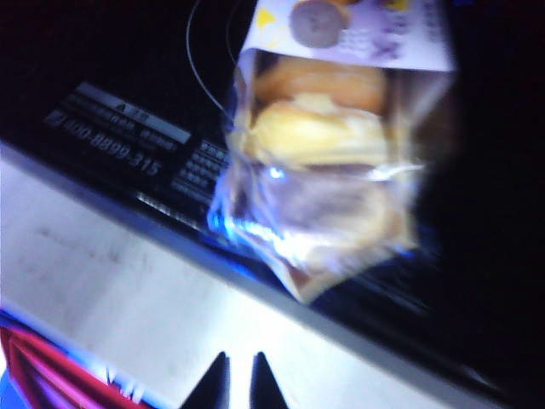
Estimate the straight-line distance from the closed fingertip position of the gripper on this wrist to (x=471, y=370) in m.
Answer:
0.10

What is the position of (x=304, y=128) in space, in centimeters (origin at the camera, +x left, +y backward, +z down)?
(-0.9, -12.4, -2.4)

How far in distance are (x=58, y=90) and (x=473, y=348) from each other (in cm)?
21.4

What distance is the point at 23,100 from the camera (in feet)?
0.59

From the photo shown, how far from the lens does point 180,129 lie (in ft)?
0.59

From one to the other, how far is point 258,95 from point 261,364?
3.13 inches

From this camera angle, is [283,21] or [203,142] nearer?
[283,21]

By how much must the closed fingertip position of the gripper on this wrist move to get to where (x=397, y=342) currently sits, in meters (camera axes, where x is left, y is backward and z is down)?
(-0.056, -0.058, 0.018)

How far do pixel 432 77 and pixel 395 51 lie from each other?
0.01m

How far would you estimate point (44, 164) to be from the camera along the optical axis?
169mm

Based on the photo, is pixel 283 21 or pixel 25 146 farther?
pixel 25 146

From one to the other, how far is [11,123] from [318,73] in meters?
0.14

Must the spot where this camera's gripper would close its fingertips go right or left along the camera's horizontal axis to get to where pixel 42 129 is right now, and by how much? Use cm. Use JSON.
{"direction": "left", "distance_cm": 9.7}

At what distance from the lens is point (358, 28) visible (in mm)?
120

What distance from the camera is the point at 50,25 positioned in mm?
203

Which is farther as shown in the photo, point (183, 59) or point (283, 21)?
point (183, 59)

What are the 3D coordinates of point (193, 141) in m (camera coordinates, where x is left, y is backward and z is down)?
(0.038, -0.178, -0.028)

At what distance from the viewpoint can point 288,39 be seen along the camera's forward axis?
0.386ft

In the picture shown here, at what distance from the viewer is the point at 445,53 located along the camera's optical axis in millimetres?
118

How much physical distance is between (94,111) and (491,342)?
0.20 meters

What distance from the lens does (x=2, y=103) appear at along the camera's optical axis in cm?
17.9

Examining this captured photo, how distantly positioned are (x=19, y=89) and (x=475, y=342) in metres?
0.23

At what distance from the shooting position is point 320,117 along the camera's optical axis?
124 millimetres

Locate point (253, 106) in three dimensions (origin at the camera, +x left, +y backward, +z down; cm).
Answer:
(0.8, -12.6, -3.1)
